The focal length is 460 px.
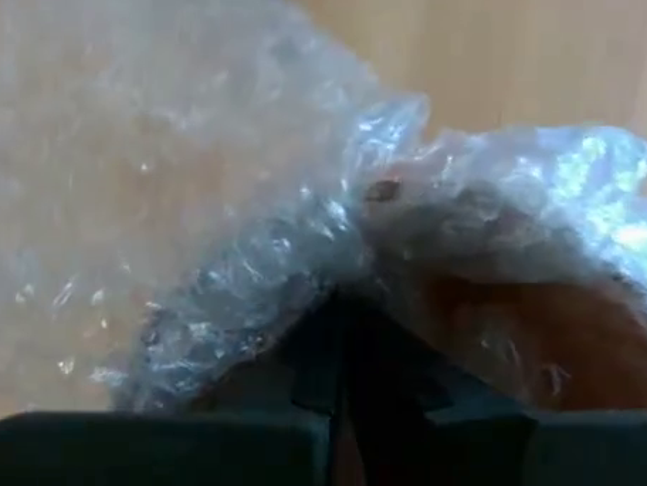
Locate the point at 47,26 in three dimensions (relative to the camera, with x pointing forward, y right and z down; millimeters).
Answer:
(135, -83, -65)

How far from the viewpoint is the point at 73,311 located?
0.445 ft

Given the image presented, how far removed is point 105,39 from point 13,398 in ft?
0.37

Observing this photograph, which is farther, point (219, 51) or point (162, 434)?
point (219, 51)

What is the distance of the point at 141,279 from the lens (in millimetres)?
131

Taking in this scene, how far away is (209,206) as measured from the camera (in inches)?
5.14

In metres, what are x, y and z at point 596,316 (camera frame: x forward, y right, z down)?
(0.097, 0.057, 0.015)

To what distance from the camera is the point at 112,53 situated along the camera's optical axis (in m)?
0.13

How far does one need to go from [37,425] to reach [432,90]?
0.429 ft

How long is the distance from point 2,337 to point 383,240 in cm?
12.0

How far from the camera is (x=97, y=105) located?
134 millimetres

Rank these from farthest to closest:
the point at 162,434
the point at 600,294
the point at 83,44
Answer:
the point at 83,44
the point at 600,294
the point at 162,434

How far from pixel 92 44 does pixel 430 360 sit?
13.1 centimetres

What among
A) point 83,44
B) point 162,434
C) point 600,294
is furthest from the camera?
point 83,44

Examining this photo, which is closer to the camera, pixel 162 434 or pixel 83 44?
pixel 162 434

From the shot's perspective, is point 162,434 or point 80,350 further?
point 80,350

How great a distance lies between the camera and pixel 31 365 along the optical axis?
0.14 m

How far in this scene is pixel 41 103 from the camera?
0.14 metres

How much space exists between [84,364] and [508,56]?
156 millimetres

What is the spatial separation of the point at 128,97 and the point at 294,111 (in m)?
0.05

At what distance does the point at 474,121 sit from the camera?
0.453ft

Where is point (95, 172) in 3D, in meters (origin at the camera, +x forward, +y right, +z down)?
(0.136, -0.068, -0.021)

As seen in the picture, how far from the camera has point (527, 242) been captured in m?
0.09
